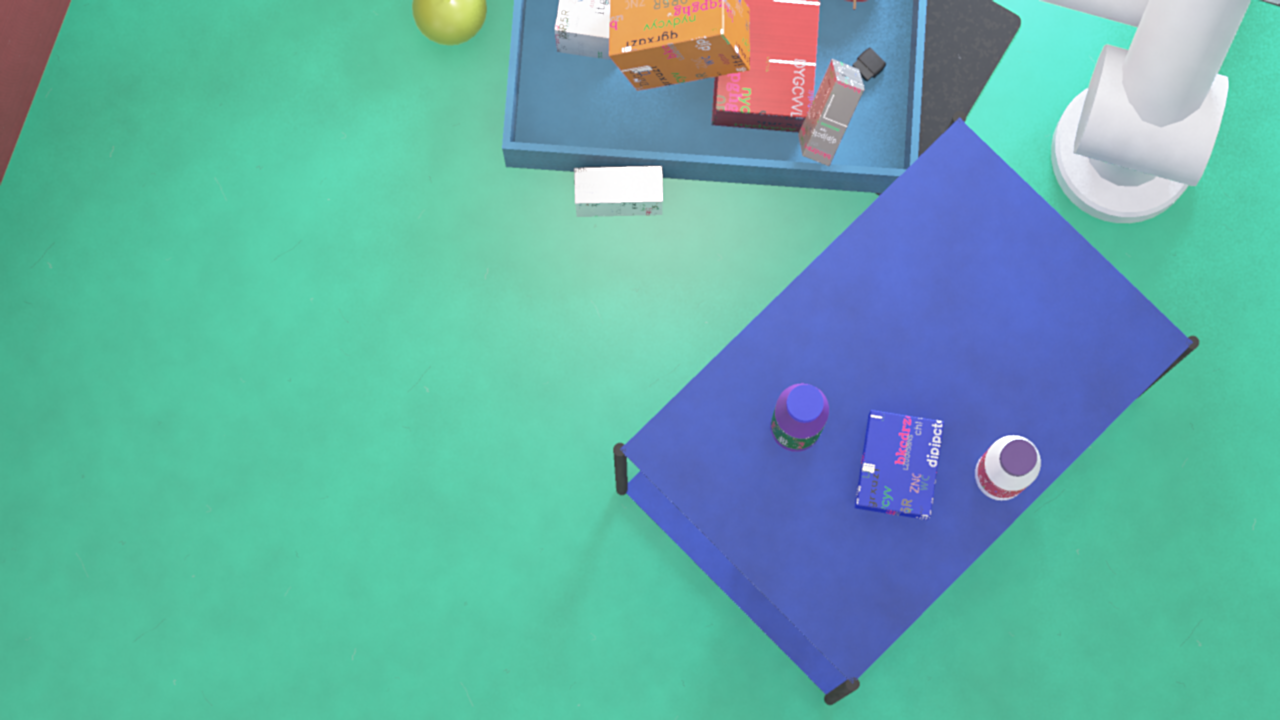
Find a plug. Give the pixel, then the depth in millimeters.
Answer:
(869,64), 2653 millimeters

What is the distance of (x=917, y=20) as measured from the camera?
2.610m

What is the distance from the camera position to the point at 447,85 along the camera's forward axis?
2.671 meters

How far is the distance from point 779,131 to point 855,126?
7.6cm

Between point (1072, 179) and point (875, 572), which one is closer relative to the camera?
point (875, 572)

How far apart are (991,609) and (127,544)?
0.837 metres

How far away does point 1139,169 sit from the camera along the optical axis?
8.204 ft

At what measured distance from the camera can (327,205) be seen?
2.650 m

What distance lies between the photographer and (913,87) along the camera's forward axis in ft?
8.535

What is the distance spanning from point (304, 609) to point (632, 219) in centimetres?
49.8

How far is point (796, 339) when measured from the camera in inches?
92.07

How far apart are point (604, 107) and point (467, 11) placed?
166mm

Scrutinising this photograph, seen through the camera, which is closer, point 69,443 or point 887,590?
point 887,590

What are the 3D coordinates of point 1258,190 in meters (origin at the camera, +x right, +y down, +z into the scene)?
(0.612, -0.168, 2.653)

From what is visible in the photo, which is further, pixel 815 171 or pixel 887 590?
pixel 815 171

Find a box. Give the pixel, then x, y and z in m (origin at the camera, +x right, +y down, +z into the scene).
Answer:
(618, 191), at (-0.021, -0.163, 2.589)

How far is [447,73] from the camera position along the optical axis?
8.770ft

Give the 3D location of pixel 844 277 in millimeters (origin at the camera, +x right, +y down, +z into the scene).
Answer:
(179, -72, 2348)

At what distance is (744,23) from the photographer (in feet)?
8.462
